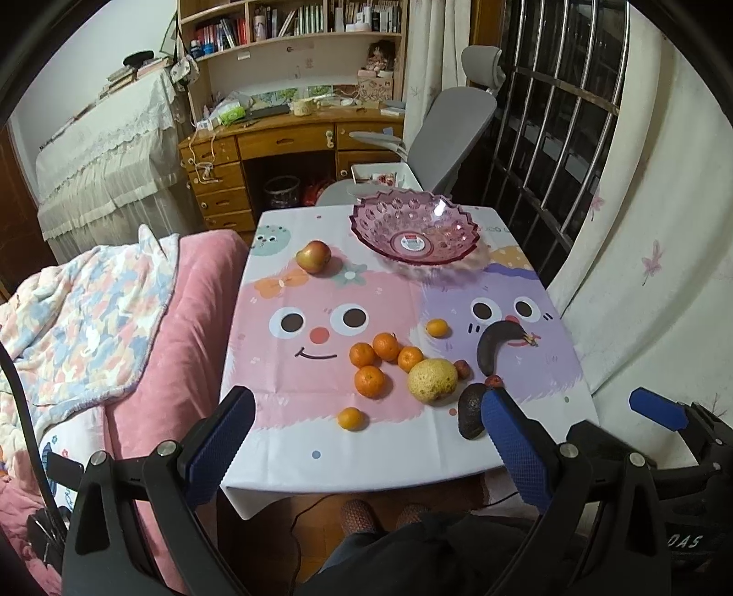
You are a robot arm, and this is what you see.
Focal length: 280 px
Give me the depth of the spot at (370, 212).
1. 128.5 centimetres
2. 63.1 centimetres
2.
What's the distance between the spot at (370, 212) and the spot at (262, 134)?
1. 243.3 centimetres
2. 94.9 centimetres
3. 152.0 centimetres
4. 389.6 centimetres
2.
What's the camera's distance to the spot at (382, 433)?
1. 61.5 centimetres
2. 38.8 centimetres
2.
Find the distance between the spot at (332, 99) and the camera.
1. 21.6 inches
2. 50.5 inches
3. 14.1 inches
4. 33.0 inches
2.
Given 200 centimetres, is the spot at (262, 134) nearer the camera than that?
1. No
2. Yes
2.
